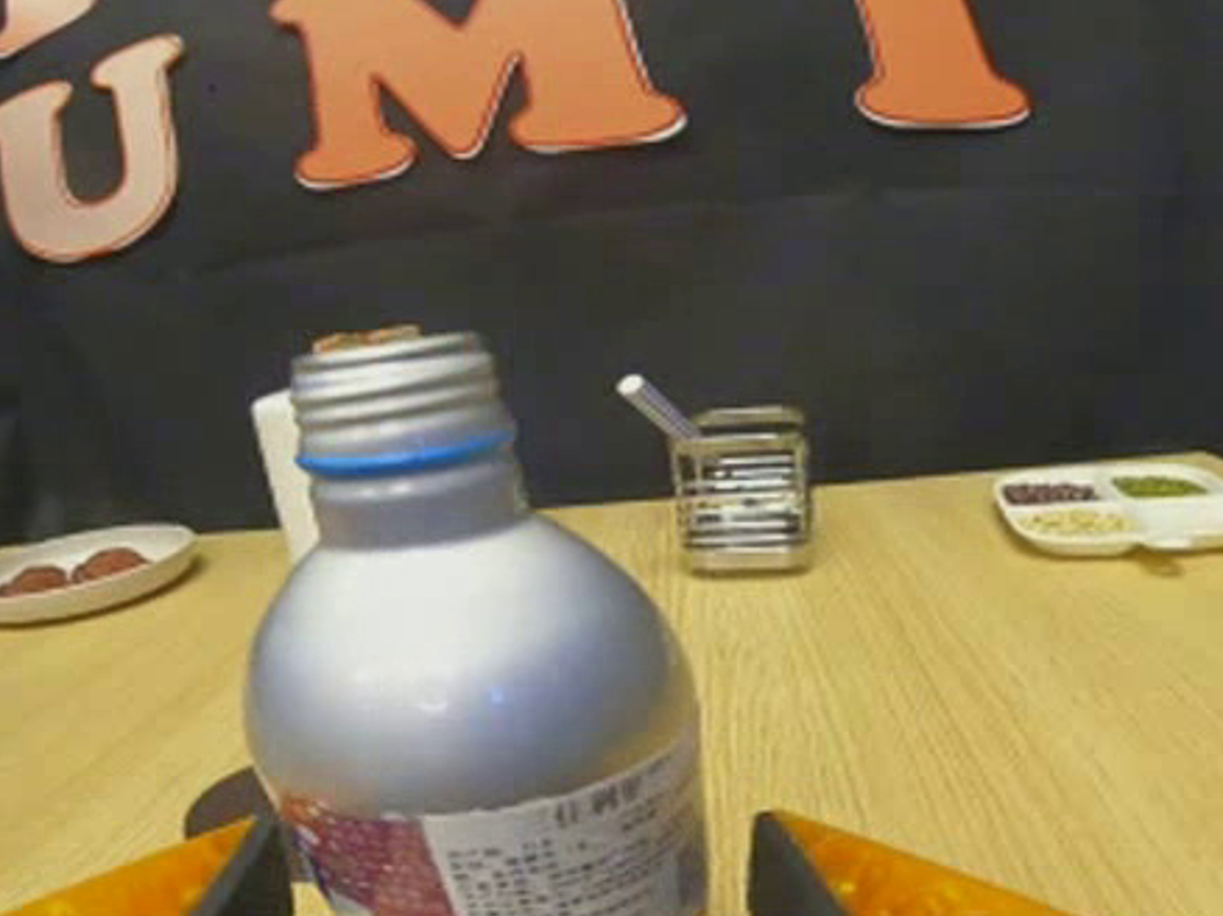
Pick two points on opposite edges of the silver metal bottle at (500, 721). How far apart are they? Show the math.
Real size ~ 6.5 cm
Endpoints: (253, 735), (697, 710)
Size in the image = sqrt((697 - 253)**2 + (735 - 710)**2) = 445 px
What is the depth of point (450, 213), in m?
0.82
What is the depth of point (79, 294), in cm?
94.2
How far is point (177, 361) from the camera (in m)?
0.94
